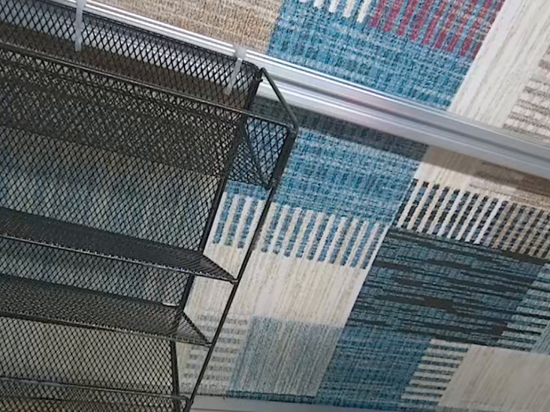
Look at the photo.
Less than 70 cm between the lens and point [252, 99]?
Yes

From this vantage point, how far off is point [145, 249]?
Roughly 48.3 cm

depth from camera for point [407, 125]
Roughly 50.2 cm

Between point [407, 125] and point [145, 249], what's the distance?
Roughly 27.7 cm

